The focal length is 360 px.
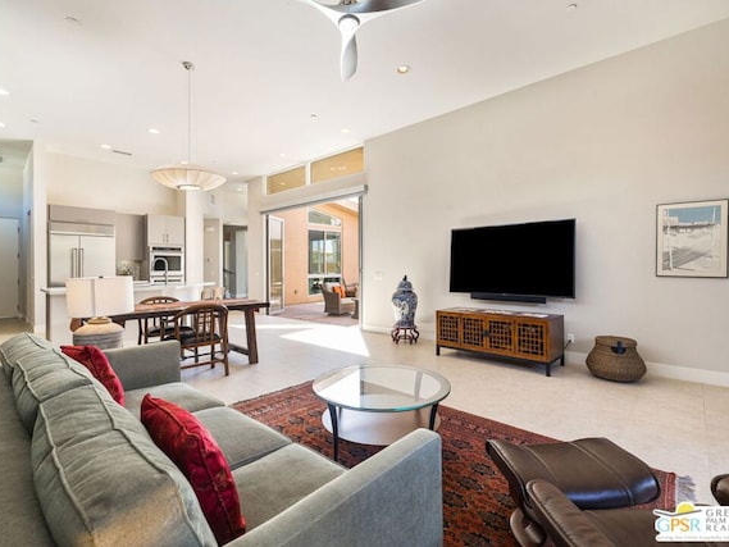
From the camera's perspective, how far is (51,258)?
6.49m

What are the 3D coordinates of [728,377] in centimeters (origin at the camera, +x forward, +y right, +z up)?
(343, 339, -97)

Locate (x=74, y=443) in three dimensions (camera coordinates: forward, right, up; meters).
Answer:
(0.77, -0.61, -0.36)

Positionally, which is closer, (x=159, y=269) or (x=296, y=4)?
(x=296, y=4)

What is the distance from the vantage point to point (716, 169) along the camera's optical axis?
136 inches

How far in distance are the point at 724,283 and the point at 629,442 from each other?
7.04 ft

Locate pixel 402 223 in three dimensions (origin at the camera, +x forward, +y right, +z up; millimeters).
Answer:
(5924, 621, 811)

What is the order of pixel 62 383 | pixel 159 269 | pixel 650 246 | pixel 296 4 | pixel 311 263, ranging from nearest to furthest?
pixel 62 383, pixel 296 4, pixel 650 246, pixel 159 269, pixel 311 263

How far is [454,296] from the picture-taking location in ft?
17.4

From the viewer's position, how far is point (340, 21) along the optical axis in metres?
2.56

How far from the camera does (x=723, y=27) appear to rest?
11.2ft

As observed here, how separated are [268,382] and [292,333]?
267 centimetres

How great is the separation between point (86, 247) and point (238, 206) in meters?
4.04

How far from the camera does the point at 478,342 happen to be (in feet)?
14.4

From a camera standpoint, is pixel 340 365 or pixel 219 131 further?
pixel 219 131

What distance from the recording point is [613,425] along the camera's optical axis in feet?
8.80

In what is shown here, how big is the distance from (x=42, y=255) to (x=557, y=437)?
8156 mm

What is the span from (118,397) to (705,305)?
4765 millimetres

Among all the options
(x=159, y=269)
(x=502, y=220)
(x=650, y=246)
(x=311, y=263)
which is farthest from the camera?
(x=311, y=263)

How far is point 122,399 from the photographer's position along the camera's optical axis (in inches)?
64.0

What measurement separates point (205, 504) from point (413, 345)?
461cm

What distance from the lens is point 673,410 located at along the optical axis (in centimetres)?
294

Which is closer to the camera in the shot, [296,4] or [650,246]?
[296,4]
